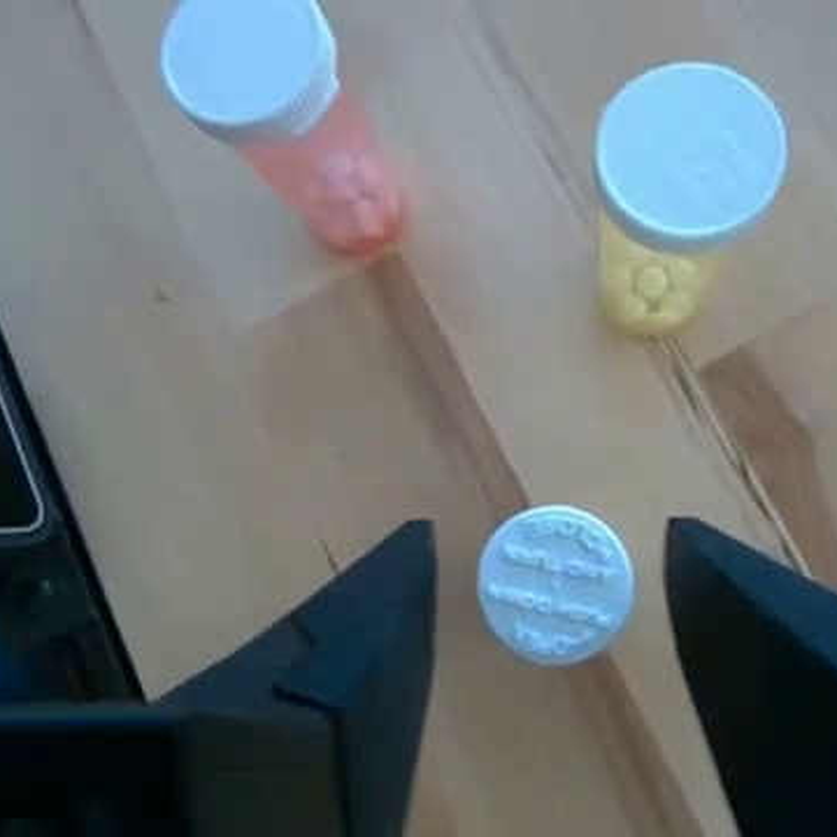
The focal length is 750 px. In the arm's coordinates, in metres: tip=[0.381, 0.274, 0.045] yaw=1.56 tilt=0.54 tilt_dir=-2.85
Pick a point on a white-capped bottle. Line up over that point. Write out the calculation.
White-capped bottle: at (552, 580)
Where the gripper would land: (563, 548)
Error right in the image ≈ -0.001 m
Error up in the image ≈ -0.005 m
Image right, in the arm's axes = (cos(yaw), sin(yaw)) = (cos(1.56), sin(1.56)) = (0.011, 1.000)
Image up, in the arm's axes = (-sin(yaw), cos(yaw)) = (-1.000, 0.011)
Move = error right × image right + error up × image up = -0.001 × (0.011, 1.000) + (-0.005) × (-1.000, 0.011) = (0.005, -0.001) m
Goal = tip + move = (0.381, 0.274) + (0.005, -0.001) = (0.386, 0.273) m
Distance to move = √(0.005² + (-0.001)²) = 0.005 m
Already lined up (within 0.02 m)? 0.005 < 0.02, so yes
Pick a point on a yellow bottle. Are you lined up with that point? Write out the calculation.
Yellow bottle: at (677, 191)
Where the gripper would land: (563, 548)
Error right in the image ≈ 0.017 m
Error up in the image ≈ 0.048 m
Image right, in the arm's axes = (cos(yaw), sin(yaw)) = (cos(1.56), sin(1.56)) = (0.011, 1.000)
Image up, in the arm's axes = (-sin(yaw), cos(yaw)) = (-1.000, 0.011)
Move = error right × image right + error up × image up = 0.017 × (0.011, 1.000) + 0.048 × (-1.000, 0.011) = (-0.048, 0.018) m
Goal = tip + move = (0.381, 0.274) + (-0.048, 0.018) = (0.333, 0.292) m
Distance to move = √((-0.048)² + 0.018²) = 0.051 m
Lined up (within 0.02 m)? 0.051 ≥ 0.02, so no
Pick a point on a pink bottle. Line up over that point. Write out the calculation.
Pink bottle: at (287, 122)
Where the gripper would land: (563, 548)
Error right in the image ≈ -0.041 m
Error up in the image ≈ 0.065 m
Image right, in the arm's axes = (cos(yaw), sin(yaw)) = (cos(1.56), sin(1.56)) = (0.011, 1.000)
Image up, in the arm's axes = (-sin(yaw), cos(yaw)) = (-1.000, 0.011)
Move = error right × image right + error up × image up = -0.041 × (0.011, 1.000) + 0.065 × (-1.000, 0.011) = (-0.065, -0.040) m
Goal = tip + move = (0.381, 0.274) + (-0.065, -0.040) = (0.316, 0.234) m
Distance to move = √((-0.065)² + (-0.040)²) = 0.076 m
Already lined up (within 0.02 m)? 0.076 ≥ 0.02, so no
